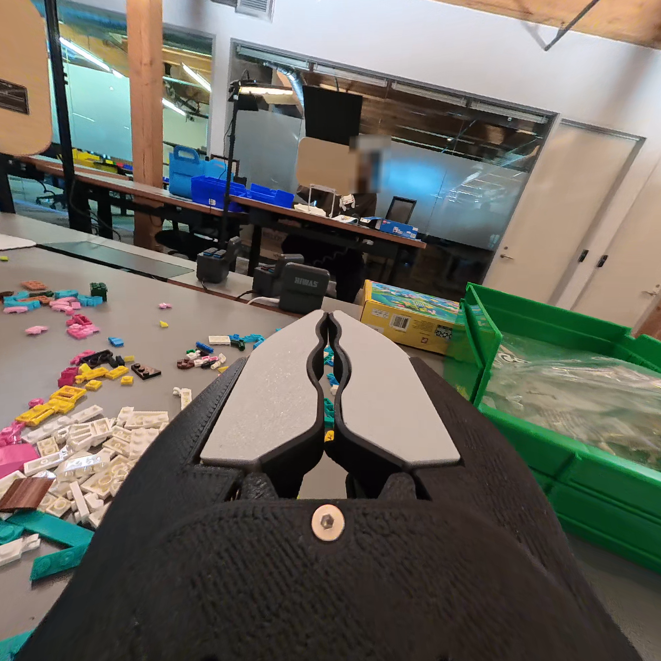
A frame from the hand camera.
Which is at less depth: point (104, 491) or the yellow box near (408, 322)?
(A) point (104, 491)
(B) the yellow box near (408, 322)
Answer: A
Depth estimate for point (87, 381), please.
(A) 23.6 cm
(B) 11.9 cm
Answer: A
quick check: point (328, 189) or point (332, 470) closer to cam?
(A) point (328, 189)
(B) point (332, 470)
Answer: B
How far is point (462, 405) from me, looking through this camera?
(A) 7.8 cm
(B) 14.8 cm
Answer: A
